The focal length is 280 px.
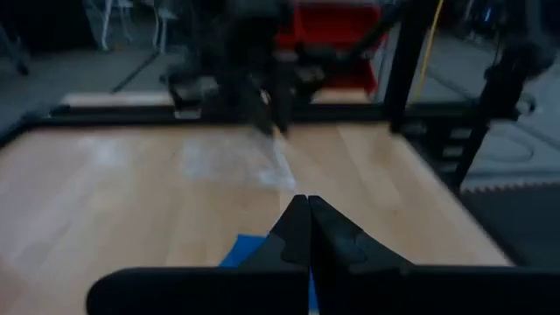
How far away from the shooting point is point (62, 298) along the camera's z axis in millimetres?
265

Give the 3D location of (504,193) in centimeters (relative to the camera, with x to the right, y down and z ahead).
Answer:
(123.1, 18.7, 154.8)

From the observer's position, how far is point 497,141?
6.753 feet

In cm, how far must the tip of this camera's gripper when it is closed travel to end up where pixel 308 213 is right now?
2.6

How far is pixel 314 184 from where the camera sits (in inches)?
16.49

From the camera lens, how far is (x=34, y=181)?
0.411 m

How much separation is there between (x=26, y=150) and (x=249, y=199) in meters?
0.407

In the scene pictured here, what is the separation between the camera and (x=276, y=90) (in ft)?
0.967

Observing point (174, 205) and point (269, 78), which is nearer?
point (269, 78)

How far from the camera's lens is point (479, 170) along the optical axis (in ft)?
5.741

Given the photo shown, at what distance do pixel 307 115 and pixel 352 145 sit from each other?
0.119 m

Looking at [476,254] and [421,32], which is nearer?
[476,254]

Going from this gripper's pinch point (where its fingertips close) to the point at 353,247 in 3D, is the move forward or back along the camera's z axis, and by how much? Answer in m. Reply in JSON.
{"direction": "back", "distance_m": 0.046}

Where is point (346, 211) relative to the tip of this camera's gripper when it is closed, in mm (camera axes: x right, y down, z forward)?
(74, 48, 263)

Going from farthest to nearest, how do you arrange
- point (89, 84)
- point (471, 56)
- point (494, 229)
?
point (471, 56) > point (89, 84) > point (494, 229)

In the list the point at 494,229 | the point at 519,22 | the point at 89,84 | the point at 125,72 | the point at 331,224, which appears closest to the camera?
the point at 331,224

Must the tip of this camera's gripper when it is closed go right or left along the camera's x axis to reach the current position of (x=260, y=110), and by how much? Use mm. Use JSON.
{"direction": "left", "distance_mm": 32}

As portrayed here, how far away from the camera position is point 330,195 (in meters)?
0.399

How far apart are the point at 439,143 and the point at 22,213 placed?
0.728 m

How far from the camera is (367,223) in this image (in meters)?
0.355

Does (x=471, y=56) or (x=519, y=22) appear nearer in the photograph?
(x=519, y=22)

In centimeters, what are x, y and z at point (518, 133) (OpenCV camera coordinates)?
(183.1, -20.5, 216.6)

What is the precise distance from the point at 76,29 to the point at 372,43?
444.7 cm

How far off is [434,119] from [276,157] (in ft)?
1.169

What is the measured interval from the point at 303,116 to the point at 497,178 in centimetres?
168.3

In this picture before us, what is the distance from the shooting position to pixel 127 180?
0.416 m

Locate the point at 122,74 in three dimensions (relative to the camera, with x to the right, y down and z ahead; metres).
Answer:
(-1.768, -0.948, 3.125)
